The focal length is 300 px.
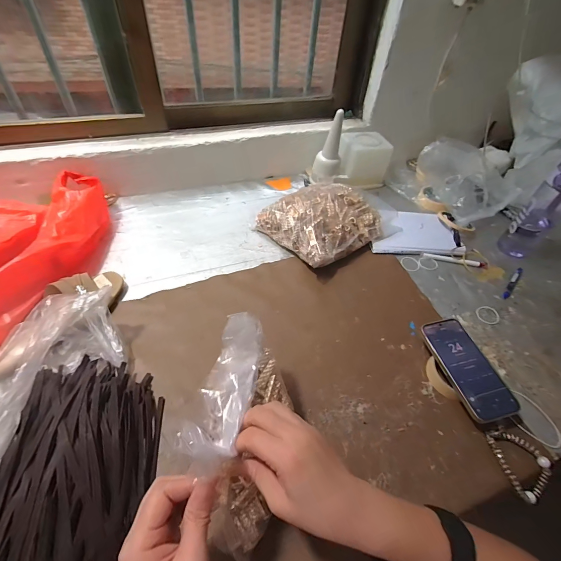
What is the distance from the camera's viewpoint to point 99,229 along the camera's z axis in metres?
0.634

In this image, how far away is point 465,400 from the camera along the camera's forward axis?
43.4 cm

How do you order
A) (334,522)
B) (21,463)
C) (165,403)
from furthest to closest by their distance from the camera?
(165,403)
(21,463)
(334,522)

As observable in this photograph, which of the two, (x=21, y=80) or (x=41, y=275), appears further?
(x=21, y=80)

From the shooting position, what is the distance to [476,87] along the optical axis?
0.846 m

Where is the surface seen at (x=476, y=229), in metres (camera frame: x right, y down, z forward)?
(0.470, -0.123, 0.732)

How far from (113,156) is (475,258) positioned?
855 millimetres

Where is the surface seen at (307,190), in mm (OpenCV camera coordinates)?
(63, -206, 694)

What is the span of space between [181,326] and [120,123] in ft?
1.687

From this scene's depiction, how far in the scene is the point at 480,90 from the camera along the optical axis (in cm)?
85.3

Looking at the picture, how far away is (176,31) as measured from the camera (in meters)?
0.707

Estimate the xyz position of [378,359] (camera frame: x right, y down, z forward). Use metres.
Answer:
(0.162, 0.131, 0.503)

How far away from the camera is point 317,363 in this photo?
49.1 cm

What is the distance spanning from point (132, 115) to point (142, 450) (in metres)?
0.689

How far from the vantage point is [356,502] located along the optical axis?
0.268 m

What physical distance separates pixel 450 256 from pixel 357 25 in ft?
2.006

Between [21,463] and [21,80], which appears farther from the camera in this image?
[21,80]

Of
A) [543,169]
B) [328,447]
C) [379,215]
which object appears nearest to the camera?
[328,447]

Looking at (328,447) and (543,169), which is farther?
(543,169)

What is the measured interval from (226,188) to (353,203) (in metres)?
0.351

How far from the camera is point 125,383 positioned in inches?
16.67

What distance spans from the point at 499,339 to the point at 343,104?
2.391 ft

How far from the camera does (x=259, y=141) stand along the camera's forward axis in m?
0.791
